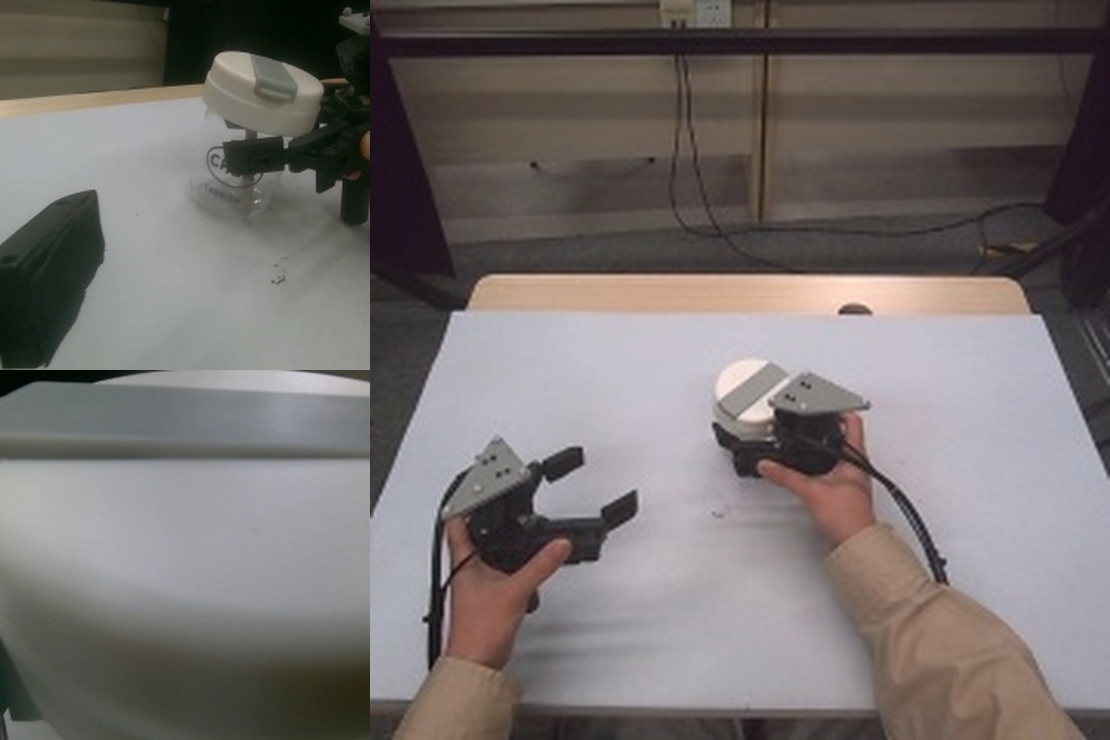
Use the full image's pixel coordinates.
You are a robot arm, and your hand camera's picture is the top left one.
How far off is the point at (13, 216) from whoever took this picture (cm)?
The point at (13, 216) sits 24.2 cm from the camera.
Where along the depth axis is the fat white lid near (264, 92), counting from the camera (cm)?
From the viewpoint of this photo, the fat white lid near (264, 92) is 19.7 cm away.
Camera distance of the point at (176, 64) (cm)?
The range from the camera to the point at (176, 64) is 163.6 cm.
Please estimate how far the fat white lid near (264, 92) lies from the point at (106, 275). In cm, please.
distance from the fat white lid near (264, 92) to the point at (106, 275) is roughly 14.8 cm
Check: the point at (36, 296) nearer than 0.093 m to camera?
Yes
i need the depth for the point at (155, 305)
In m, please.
From the lens, the point at (155, 305) is about 0.196 m away.
